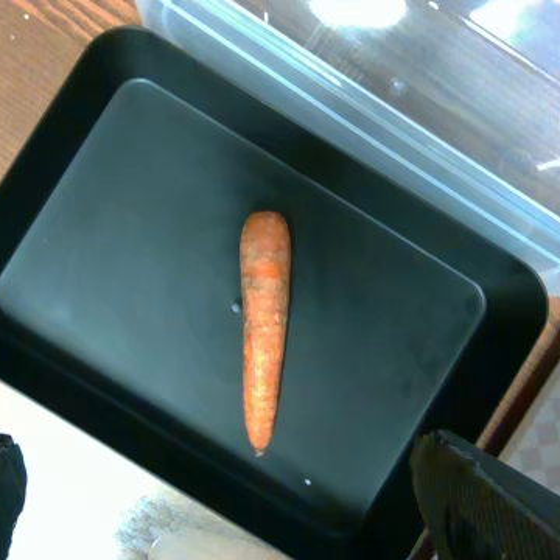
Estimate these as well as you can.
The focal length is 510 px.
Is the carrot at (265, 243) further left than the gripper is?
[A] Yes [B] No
[B] No
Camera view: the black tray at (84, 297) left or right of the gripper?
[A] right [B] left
[B] left
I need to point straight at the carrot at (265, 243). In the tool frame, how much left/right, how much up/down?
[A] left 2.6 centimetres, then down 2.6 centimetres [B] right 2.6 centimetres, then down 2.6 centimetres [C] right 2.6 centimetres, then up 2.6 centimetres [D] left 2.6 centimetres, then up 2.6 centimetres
[B] right 2.6 centimetres, then down 2.6 centimetres
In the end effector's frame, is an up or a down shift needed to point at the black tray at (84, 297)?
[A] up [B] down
[B] down
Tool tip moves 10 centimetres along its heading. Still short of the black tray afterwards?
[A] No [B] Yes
[B] Yes
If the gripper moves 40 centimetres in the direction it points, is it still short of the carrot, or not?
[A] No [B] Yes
[A] No
